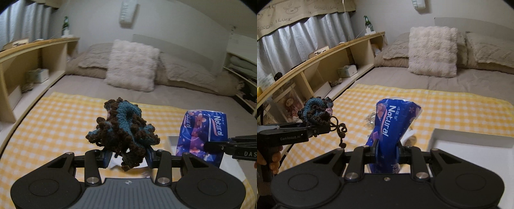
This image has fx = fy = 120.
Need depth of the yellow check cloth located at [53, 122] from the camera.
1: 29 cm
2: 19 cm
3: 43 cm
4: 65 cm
3
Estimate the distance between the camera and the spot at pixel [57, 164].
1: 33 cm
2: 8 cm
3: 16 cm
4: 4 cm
2
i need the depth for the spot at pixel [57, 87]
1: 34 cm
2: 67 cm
2
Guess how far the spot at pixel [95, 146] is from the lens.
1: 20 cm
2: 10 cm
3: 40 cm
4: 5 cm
3
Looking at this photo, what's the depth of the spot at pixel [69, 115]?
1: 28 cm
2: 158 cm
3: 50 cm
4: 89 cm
3
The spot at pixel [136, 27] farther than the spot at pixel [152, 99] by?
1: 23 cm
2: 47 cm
1
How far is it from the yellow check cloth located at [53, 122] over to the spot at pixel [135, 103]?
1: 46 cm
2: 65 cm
1
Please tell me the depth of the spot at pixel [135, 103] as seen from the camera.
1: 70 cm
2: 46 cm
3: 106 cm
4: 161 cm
1
